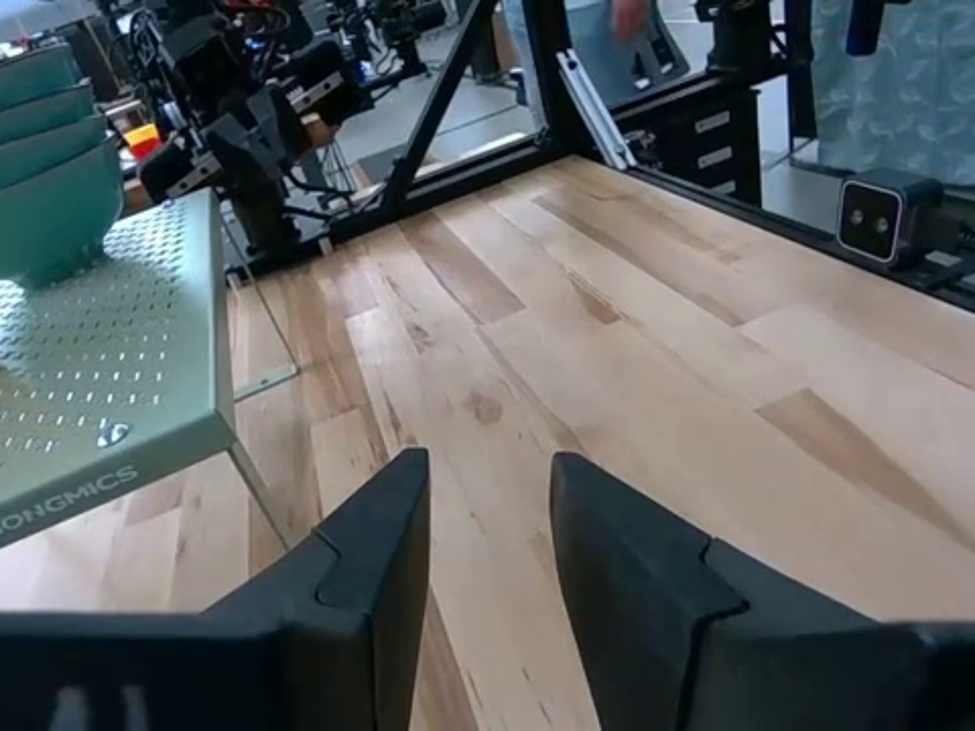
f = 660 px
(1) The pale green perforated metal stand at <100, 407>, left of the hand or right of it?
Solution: Left
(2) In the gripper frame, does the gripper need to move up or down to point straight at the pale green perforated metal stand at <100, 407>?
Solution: Down
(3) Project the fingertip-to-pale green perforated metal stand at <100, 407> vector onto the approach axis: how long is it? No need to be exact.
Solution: Approximately 8 cm
